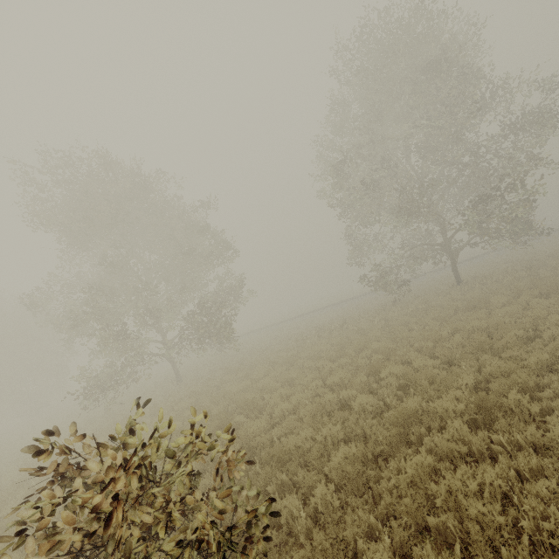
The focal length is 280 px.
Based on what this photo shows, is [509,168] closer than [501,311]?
No

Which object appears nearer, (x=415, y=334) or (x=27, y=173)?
(x=415, y=334)

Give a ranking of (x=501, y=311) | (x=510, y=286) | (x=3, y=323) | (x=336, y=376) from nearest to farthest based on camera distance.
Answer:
(x=336, y=376), (x=501, y=311), (x=510, y=286), (x=3, y=323)

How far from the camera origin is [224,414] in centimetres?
962

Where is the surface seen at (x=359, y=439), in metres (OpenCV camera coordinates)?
(1.91, 3.83, 6.68)

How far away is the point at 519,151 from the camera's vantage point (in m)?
16.4

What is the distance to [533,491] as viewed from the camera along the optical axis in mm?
3699

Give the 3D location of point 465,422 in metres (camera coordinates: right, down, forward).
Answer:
(3.71, 2.86, 5.59)

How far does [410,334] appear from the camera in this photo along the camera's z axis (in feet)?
40.8

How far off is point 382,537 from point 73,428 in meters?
4.03

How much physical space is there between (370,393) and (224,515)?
5452mm

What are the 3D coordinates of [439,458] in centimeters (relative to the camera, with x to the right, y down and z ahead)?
(300, 336, 523)

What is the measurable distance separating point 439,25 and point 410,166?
7755 millimetres

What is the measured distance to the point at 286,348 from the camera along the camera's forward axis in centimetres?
1902

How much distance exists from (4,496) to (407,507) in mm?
13147

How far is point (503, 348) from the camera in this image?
7.98m

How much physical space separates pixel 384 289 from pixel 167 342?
16.3m

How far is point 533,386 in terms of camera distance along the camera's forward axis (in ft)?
18.5

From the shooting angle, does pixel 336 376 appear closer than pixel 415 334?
Yes

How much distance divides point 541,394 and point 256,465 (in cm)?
631

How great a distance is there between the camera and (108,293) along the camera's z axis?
1948 cm

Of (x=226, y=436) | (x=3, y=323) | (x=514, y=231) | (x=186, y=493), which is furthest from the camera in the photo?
(x=3, y=323)

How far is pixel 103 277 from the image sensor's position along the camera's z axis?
75.9ft
